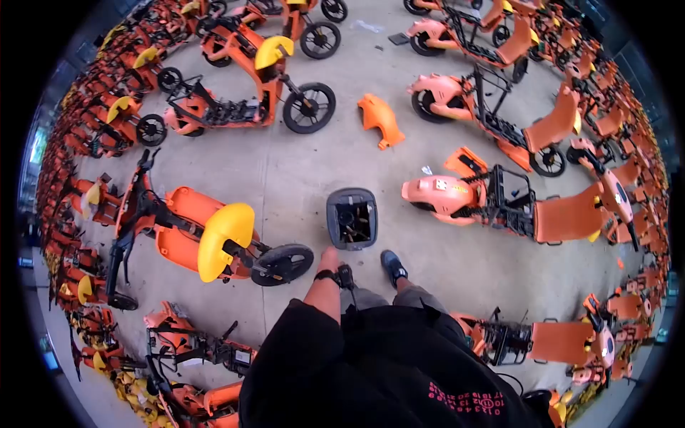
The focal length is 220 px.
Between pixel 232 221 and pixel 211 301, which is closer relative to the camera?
pixel 232 221

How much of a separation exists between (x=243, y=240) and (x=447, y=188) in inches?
37.07

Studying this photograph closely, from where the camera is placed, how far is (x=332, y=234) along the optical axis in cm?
104.6

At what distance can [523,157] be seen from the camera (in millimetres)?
1250

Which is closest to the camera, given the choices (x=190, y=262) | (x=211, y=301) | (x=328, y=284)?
(x=328, y=284)

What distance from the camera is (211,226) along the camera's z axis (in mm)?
632

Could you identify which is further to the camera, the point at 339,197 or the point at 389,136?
the point at 389,136

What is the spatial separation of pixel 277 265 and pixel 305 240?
0.293 meters

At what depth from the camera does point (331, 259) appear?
0.626m

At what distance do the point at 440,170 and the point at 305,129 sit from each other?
0.973 meters

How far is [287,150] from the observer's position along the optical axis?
1.426 meters

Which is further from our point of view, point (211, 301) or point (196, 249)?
point (211, 301)

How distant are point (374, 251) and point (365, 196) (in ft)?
1.447

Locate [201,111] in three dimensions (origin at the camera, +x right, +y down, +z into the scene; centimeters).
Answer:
(-114.6, -84.1, 121.8)

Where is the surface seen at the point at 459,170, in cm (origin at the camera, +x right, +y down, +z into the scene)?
(61.0, -29.3, 111.8)

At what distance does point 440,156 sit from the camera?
4.700 feet

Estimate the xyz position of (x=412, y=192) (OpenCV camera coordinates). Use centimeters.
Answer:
(31.2, -15.3, 111.2)

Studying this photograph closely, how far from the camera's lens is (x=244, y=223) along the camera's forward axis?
69.8 centimetres

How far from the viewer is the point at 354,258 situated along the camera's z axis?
1.346 metres

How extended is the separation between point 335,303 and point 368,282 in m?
0.865

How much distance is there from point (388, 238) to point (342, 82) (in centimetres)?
122.1

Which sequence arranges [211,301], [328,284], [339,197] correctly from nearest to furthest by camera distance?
[328,284], [339,197], [211,301]

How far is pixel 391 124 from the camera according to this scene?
50.18 inches
